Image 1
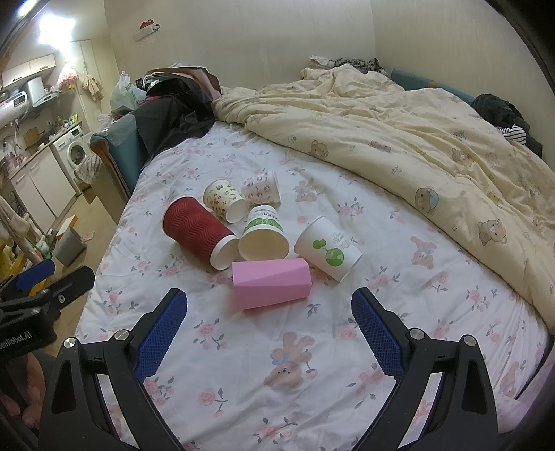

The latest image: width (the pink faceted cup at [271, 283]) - 5.7 cm
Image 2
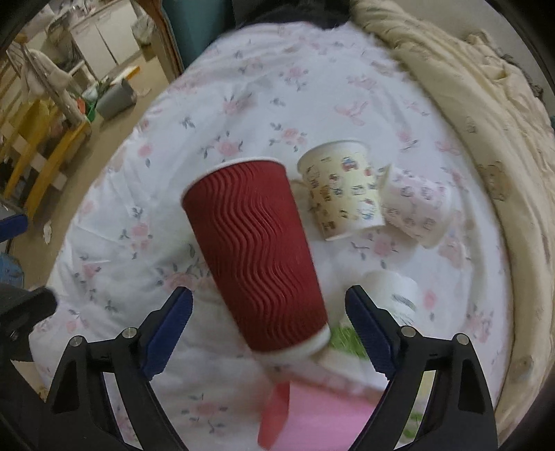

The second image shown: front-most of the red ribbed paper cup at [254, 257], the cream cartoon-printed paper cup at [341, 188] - the red ribbed paper cup
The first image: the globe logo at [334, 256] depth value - 26.8 cm
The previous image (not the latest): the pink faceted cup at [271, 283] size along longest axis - 9.7 cm
